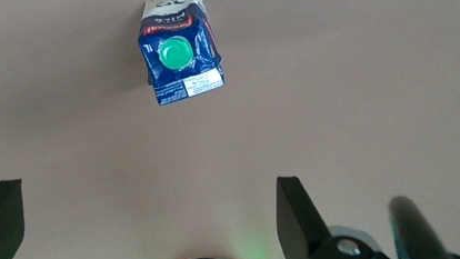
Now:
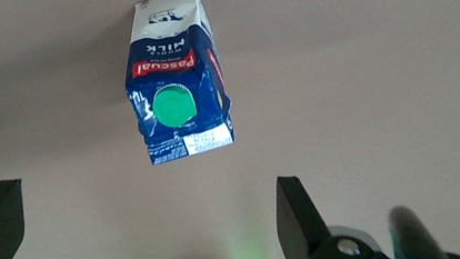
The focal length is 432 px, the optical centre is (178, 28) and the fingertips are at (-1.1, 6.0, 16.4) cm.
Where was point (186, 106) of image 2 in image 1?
[185, 52]
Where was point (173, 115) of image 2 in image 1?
[175, 59]
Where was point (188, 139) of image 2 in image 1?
[187, 82]
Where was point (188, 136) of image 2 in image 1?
[187, 78]
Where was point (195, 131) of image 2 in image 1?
[192, 74]
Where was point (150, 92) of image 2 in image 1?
[157, 44]
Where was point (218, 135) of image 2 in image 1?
[211, 77]
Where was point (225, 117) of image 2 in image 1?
[216, 64]
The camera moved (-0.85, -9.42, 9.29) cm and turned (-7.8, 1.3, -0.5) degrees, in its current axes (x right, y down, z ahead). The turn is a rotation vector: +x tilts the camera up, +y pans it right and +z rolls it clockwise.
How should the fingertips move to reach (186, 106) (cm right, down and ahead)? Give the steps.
Same point in image 1: (185, 52)
Lens distortion: small
Corrected for the turn = (185, 52) rotated by (7.8, -1.3, 0.5) degrees = (175, -7)
Disparity in y = -7 - 106 = -113 px
Pixels from centre = -7 - 28 = -35 px
Depth = (focal length * move down - pixels from centre * move ahead) / disparity = (432 * (-9.42) - (-35) * 9.29) / (-113) = (-4069.44 - (-325.15)) / (-113) = -3744.29 / (-113) = 33.1 cm
Right of the camera = (x - centre x) * depth / focal length = (186 - 178) * 33.1 / 432 = 0.6 cm
Down from the camera = (y - centre y) * depth / focal length = (106 - 28) * 33.1 / 432 = 6.0 cm
From the fingertips = (right, down, depth) - fingertips = (0.6, 6.0, 33.1) - (-1.1, 6.0, 16.4) = (1.7, 0.0, 16.7) cm
Between the fingers? no
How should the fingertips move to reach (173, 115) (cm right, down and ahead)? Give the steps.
Same point in image 1: (175, 59)
Lens distortion: small
Corrected for the turn = (175, 59) rotated by (7.8, -1.3, 0.5) degrees = (165, 0)
Disparity in y = 0 - 115 = -115 px
Pixels from centre = 0 - 28 = -28 px
Depth = (focal length * move down - pixels from centre * move ahead) / disparity = (432 * (-9.42) - (-28) * 9.29) / (-115) = (-4069.44 - (-260.12)) / (-115) = -3809.32 / (-115) = 33.1 cm
Right of the camera = (x - centre x) * depth / focal length = (173 - 178) * 33.1 / 432 = -0.4 cm
Down from the camera = (y - centre y) * depth / focal length = (115 - 28) * 33.1 / 432 = 6.7 cm
From the fingertips = (right, down, depth) - fingertips = (-0.4, 6.7, 33.1) - (-1.1, 6.0, 16.4) = (0.7, 0.7, 16.7) cm
Between the fingers? no
